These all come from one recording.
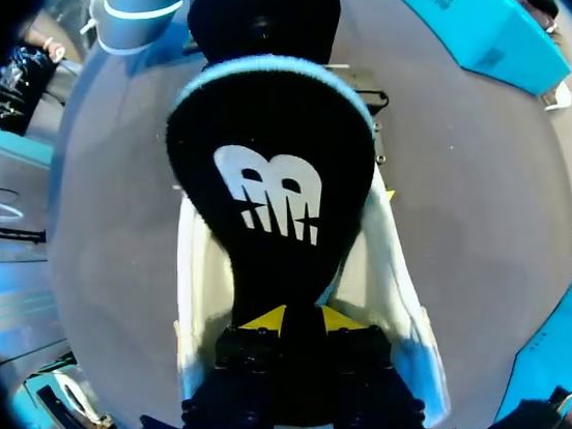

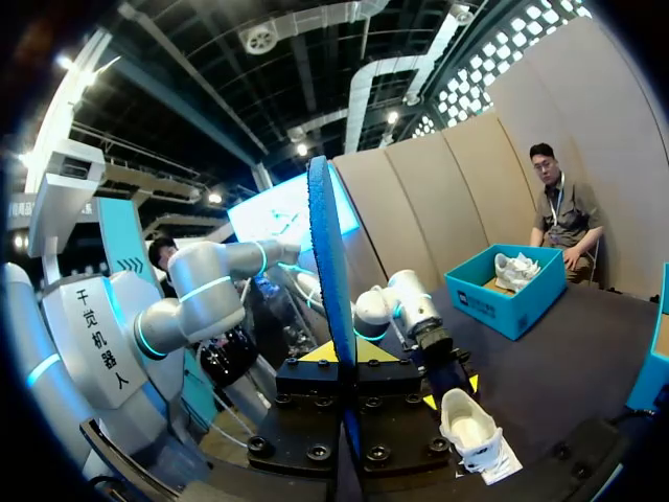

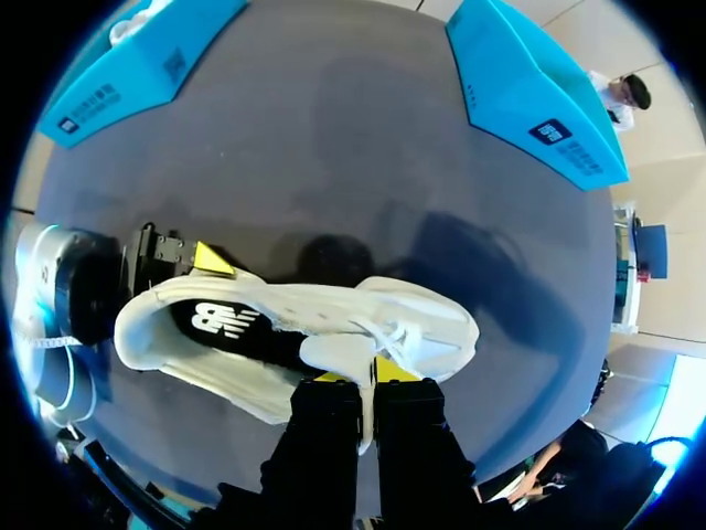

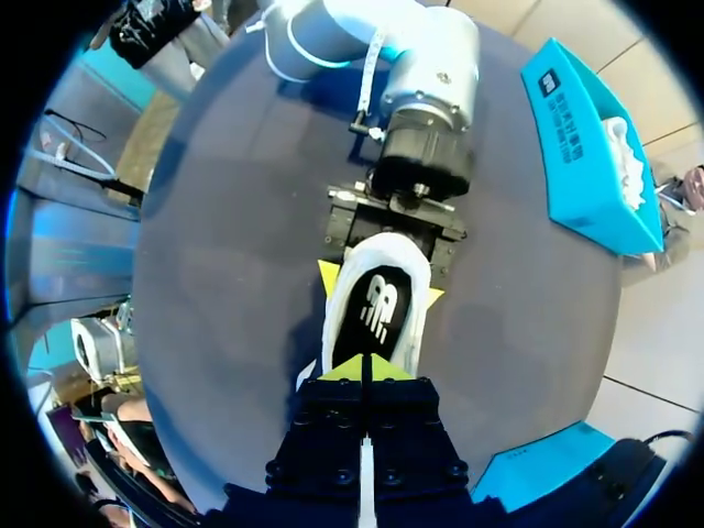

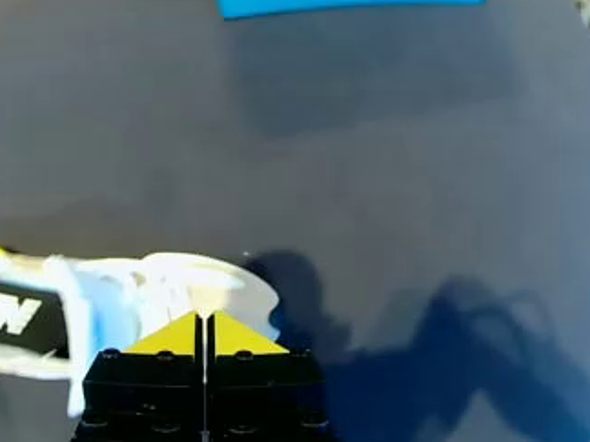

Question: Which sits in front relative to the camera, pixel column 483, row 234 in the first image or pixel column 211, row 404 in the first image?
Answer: pixel column 211, row 404 in the first image

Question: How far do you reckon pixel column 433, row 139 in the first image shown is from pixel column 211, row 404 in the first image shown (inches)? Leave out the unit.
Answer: 9.2

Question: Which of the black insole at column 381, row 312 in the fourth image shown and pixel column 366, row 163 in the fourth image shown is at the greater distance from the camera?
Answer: pixel column 366, row 163 in the fourth image shown

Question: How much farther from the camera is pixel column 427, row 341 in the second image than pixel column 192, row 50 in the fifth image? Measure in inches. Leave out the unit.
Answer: 2.7

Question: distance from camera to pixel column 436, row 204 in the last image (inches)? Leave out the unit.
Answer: 14.5

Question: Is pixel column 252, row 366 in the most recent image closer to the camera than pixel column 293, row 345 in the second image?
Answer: yes

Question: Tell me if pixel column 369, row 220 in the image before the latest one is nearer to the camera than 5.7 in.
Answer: no

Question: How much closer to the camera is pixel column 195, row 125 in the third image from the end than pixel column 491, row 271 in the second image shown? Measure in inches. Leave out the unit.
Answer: 25.2

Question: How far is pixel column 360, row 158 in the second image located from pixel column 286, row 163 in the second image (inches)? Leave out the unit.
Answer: 182.0

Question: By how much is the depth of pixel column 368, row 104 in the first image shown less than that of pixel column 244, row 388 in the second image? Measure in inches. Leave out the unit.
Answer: 35.0

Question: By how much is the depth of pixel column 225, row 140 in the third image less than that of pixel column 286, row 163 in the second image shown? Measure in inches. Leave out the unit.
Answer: 223.8

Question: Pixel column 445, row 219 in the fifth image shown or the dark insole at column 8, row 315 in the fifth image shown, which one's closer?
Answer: dark insole at column 8, row 315 in the fifth image shown

